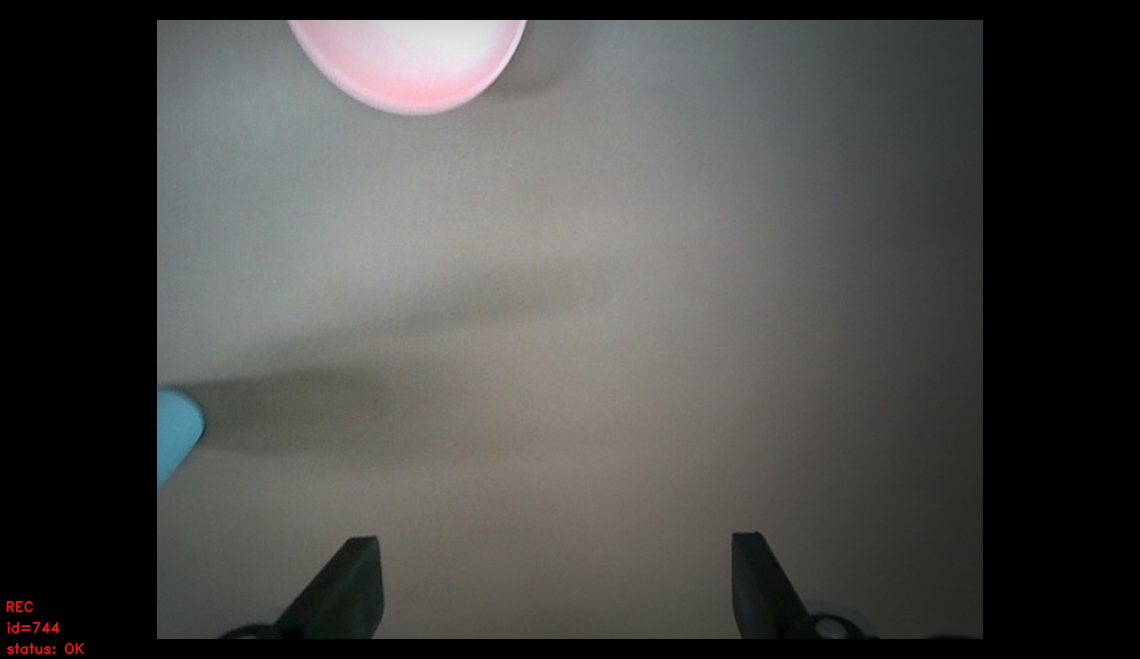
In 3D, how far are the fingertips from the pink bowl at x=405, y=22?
The Euclidean distance from the gripper fingertips to the pink bowl at x=405, y=22 is 33.0 cm.
